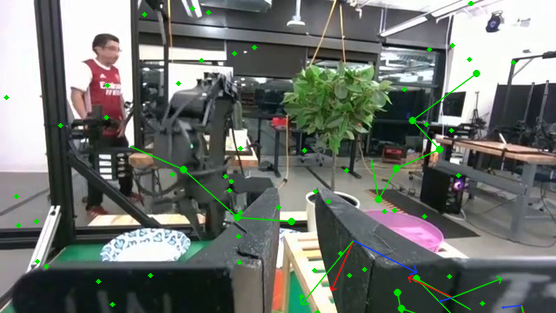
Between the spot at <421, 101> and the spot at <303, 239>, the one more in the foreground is the spot at <303, 239>.
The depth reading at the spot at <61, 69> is 0.6 meters.
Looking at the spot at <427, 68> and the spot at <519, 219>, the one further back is the spot at <427, 68>.
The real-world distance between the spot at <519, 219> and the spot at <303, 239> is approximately 2.8 meters.
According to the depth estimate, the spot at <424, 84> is 4.0 meters from the camera.
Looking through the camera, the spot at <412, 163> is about 4.0 meters away.
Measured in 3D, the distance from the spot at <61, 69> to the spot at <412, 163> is 4.1 meters.
